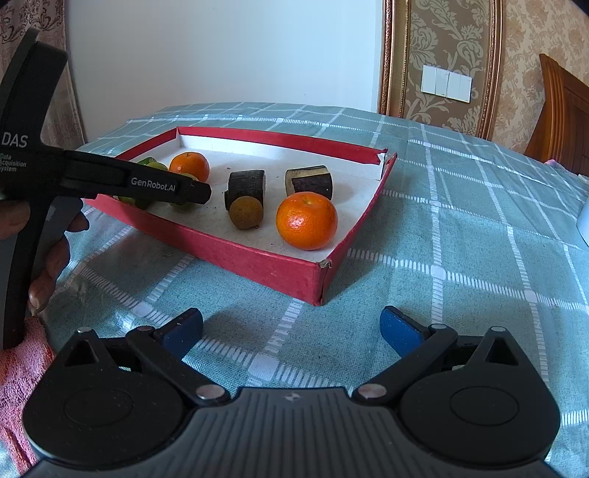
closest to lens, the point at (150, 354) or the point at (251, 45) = the point at (150, 354)
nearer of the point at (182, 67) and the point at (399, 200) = the point at (399, 200)
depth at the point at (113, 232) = 9 inches
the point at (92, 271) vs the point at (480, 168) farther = the point at (480, 168)
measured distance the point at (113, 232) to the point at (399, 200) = 11 inches
